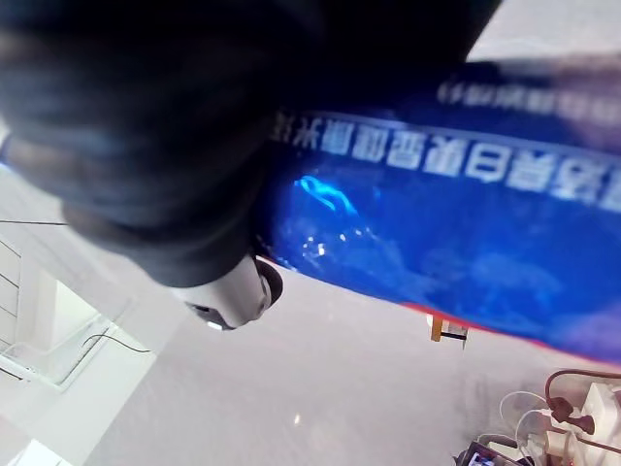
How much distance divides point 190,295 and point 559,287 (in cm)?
9.3

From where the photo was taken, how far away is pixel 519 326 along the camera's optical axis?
62 mm

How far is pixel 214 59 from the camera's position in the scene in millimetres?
53

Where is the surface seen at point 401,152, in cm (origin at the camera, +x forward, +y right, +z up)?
(6.4, 2.2, 2.0)

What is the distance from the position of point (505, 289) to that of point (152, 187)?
0.076 m

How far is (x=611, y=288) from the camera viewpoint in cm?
5.2

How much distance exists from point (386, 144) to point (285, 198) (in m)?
0.028

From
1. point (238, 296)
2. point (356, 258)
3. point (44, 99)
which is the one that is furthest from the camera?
point (238, 296)

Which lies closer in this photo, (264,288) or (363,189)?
(363,189)

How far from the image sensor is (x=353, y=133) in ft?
0.219

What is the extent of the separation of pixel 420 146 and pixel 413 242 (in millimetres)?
21

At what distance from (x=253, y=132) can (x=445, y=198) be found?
4.5cm

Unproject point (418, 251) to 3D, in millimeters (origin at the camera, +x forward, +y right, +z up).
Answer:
(66, 26, -2)

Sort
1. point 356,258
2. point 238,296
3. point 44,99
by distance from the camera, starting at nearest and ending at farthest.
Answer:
point 44,99 < point 356,258 < point 238,296

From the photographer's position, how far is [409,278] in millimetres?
69

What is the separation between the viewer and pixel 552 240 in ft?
0.179

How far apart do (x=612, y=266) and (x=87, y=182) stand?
4.00 inches

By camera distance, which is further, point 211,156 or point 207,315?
point 207,315

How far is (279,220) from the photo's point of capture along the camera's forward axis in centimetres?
8.0

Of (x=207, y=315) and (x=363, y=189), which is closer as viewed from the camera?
(x=363, y=189)

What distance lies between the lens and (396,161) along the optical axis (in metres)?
0.064

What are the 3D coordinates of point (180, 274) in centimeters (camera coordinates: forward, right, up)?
(8.4, -3.5, -0.9)

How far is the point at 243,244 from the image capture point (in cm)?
8.5
